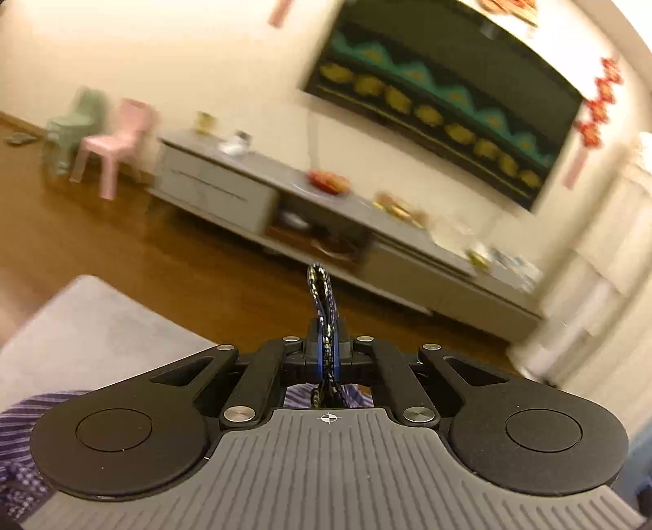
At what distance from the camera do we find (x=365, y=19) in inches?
44.09

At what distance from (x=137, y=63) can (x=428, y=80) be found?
1718 mm

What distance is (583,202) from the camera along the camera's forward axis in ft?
4.950

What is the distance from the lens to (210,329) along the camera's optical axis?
110.1 cm

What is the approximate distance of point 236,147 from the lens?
1.391 metres

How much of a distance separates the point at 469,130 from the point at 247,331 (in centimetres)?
139.4

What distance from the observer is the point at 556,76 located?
3.631ft

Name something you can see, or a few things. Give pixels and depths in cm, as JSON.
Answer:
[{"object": "low grey cabinet", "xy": [228, 192], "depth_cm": 131.6}, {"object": "dark wall hanging", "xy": [440, 102], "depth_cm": 127.6}]

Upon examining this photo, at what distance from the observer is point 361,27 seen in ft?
3.745

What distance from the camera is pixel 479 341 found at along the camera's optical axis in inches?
68.70

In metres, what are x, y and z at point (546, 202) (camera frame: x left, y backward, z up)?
(-1.341, -1.546, 0.344)

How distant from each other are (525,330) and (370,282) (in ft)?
3.444

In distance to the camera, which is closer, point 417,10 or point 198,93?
point 417,10

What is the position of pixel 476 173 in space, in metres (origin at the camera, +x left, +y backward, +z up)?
(-0.753, -1.429, 0.438)

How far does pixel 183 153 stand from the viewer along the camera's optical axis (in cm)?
124.7

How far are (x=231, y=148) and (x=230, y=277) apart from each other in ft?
2.042

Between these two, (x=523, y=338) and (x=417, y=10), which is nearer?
(x=417, y=10)

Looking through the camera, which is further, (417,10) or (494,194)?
(494,194)
